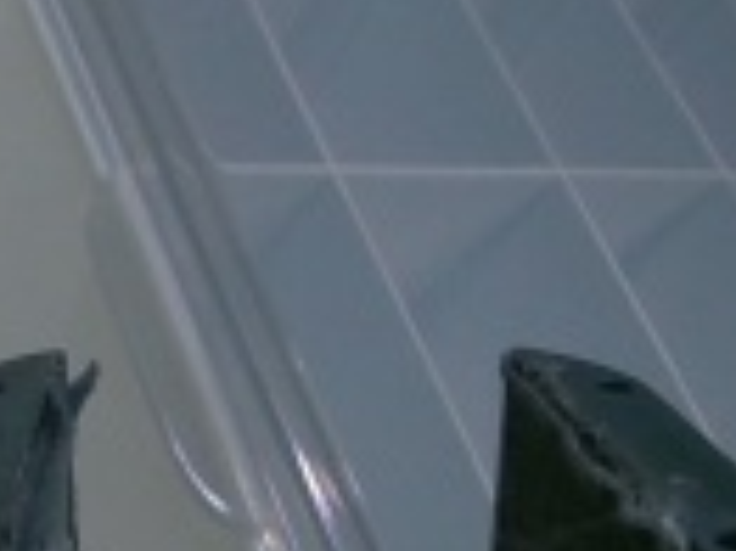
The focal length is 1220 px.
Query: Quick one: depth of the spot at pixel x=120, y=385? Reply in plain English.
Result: The spot at pixel x=120, y=385 appears at a camera distance of 5.7 in.
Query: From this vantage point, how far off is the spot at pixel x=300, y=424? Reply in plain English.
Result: The spot at pixel x=300, y=424 sits 5.3 in from the camera.
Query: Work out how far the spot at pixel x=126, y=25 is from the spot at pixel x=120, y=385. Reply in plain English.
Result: From the spot at pixel x=126, y=25 to the spot at pixel x=120, y=385 it is 1.8 in.
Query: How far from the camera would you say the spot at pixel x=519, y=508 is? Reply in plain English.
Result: Looking through the camera, the spot at pixel x=519, y=508 is about 3.8 in away.
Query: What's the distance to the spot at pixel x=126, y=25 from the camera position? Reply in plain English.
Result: The spot at pixel x=126, y=25 has a depth from the camera of 6.0 in.
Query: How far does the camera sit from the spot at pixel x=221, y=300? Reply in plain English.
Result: The spot at pixel x=221, y=300 lies at roughly 5.4 in from the camera.
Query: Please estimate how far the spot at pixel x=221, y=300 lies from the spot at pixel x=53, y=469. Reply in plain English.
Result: A straight line from the spot at pixel x=221, y=300 to the spot at pixel x=53, y=469 would be 2.0 in long.
